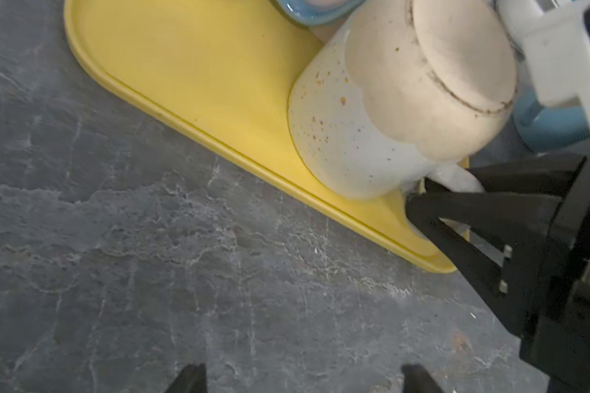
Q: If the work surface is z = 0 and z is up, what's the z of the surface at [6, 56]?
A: It's 0 mm up.
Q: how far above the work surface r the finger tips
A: I'd estimate 90 mm.
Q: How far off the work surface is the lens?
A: It's 179 mm up.
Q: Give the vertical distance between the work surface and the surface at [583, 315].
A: Its height is 111 mm.
